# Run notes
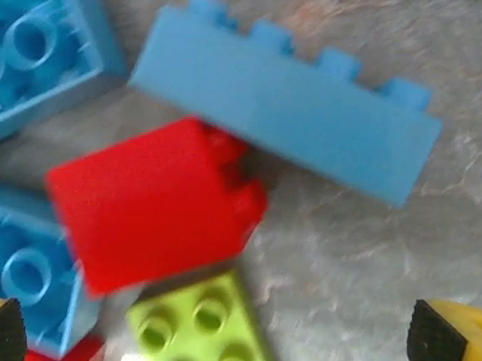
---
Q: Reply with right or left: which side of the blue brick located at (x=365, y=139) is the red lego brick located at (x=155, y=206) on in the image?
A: left
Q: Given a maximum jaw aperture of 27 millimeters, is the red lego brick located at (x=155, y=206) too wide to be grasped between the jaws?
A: yes
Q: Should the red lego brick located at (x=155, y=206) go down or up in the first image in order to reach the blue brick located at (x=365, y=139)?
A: up
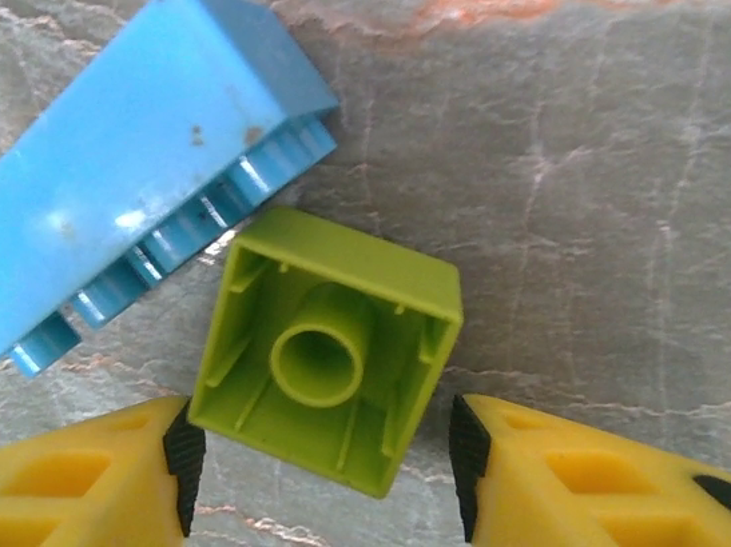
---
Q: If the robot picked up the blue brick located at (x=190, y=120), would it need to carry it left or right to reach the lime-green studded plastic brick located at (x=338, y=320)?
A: right
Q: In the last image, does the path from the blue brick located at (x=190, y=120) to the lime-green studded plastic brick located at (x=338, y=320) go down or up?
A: down
